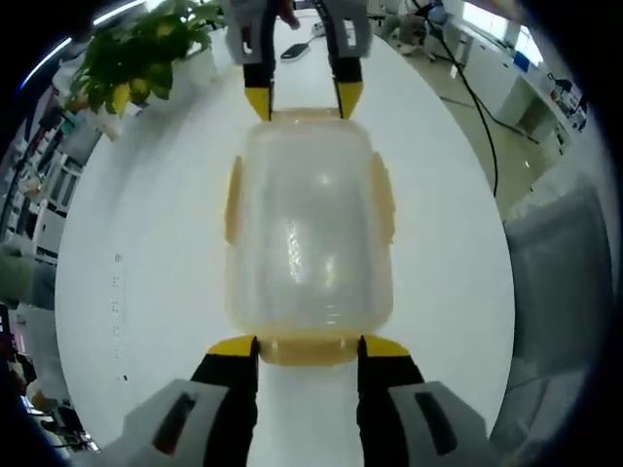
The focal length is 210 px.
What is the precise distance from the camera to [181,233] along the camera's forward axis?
234 millimetres

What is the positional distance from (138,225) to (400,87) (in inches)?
20.87

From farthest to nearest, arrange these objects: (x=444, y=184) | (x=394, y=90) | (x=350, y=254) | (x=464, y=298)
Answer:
(x=394, y=90)
(x=444, y=184)
(x=464, y=298)
(x=350, y=254)

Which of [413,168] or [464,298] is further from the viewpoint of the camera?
[413,168]

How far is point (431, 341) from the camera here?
0.551 feet

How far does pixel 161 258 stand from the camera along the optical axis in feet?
0.750

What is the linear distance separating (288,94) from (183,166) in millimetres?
216

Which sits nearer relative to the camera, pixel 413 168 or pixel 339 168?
pixel 339 168

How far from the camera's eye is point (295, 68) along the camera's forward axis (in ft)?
1.067

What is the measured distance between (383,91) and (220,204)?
331mm

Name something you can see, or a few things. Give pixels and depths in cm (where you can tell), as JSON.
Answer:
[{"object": "small dark utensil", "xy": [298, 51]}, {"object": "clear plastic container", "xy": [308, 229]}, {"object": "leafy potted plant", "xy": [146, 58]}, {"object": "white table", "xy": [146, 292], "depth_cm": 21.7}]

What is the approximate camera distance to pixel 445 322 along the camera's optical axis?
17.1 cm

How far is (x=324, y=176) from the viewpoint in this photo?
162 mm

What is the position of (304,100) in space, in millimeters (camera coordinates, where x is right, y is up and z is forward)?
(-6, 233, 282)

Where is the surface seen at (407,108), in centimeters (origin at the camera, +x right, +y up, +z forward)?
(16.6, 22.2, 26.0)

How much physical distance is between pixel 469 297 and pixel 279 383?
0.229m

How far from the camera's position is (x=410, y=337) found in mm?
173

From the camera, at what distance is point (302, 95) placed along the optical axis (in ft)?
0.943
